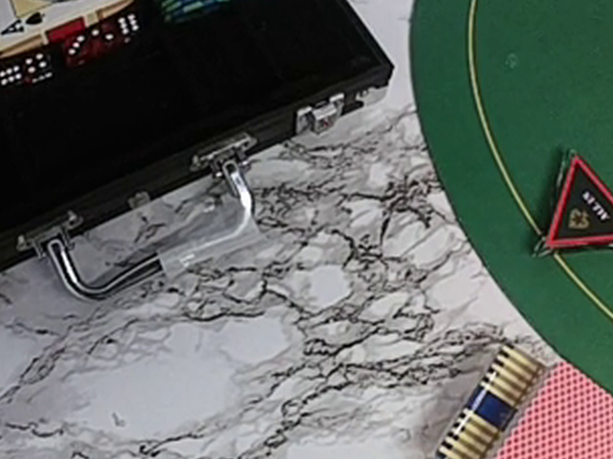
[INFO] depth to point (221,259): 34.3 cm
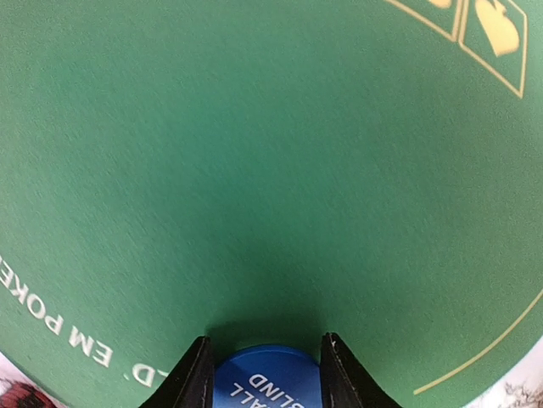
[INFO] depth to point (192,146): 8.8 cm
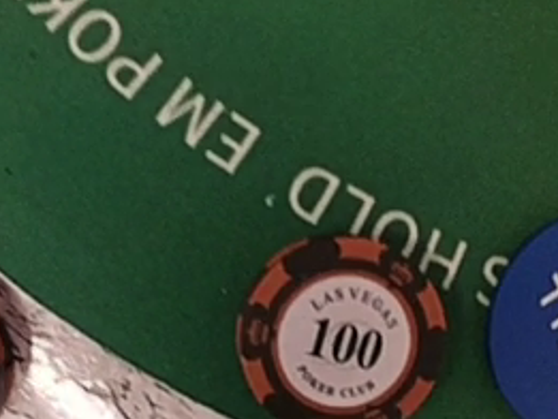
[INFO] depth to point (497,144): 14.7 cm
